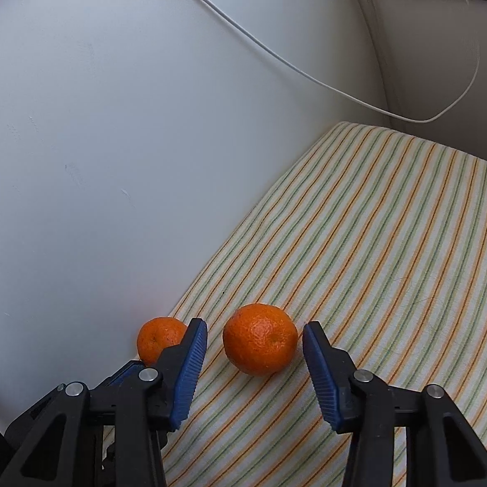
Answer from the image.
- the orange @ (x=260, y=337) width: 0.035 m
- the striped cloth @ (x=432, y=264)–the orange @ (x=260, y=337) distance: 0.093 m
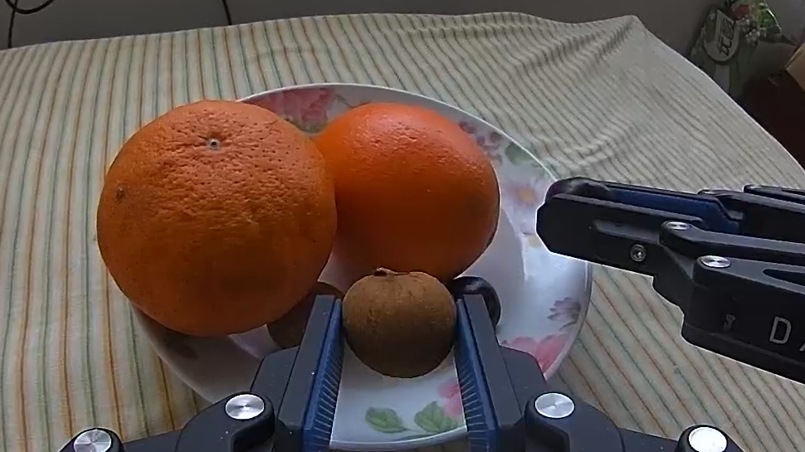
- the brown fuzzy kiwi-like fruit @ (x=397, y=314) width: 0.025 m
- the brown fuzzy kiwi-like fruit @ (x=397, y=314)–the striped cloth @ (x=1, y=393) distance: 0.153 m
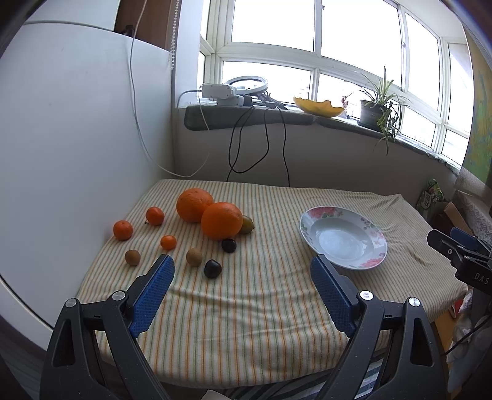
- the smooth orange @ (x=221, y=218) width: 0.067 m
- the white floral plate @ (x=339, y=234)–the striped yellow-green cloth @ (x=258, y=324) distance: 0.239 m
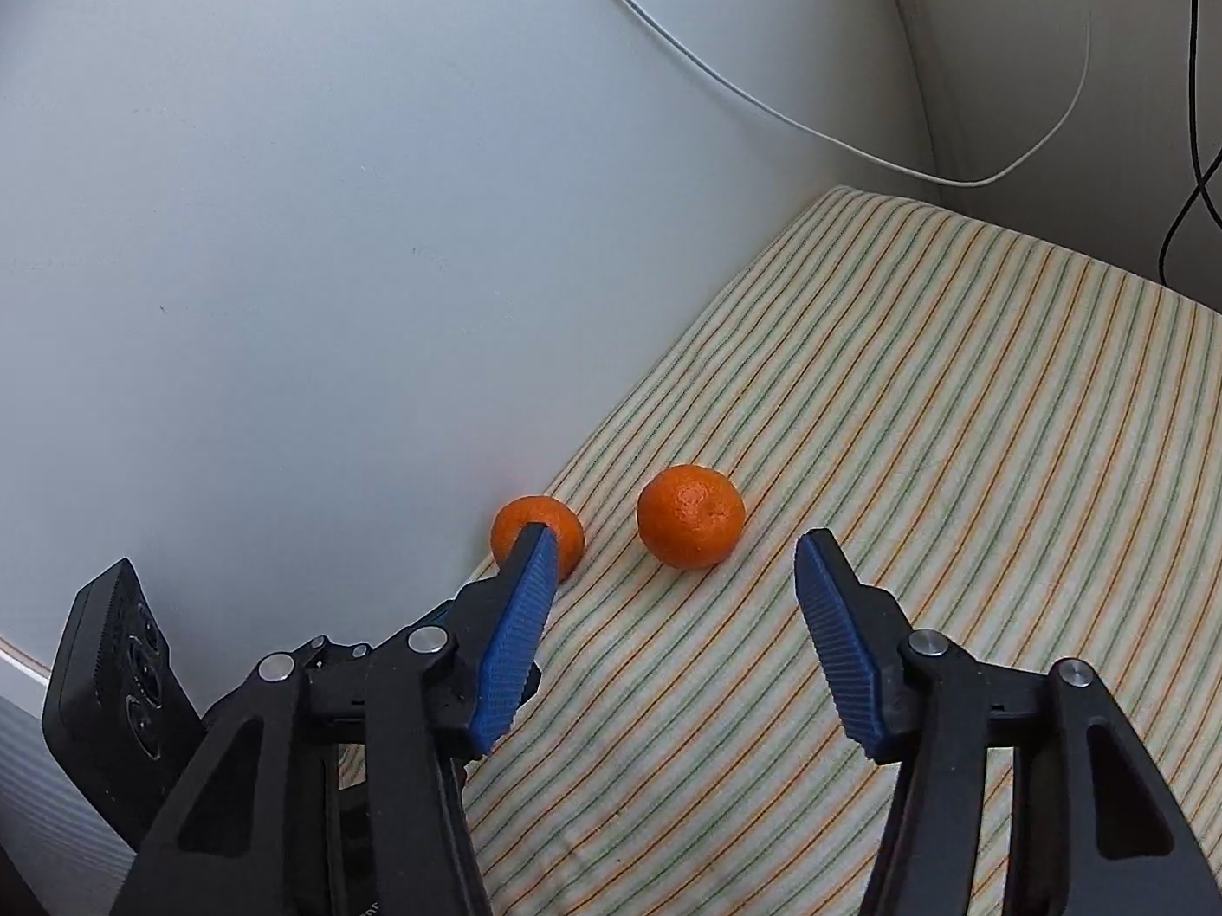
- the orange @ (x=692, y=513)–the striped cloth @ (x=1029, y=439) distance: 0.119 m
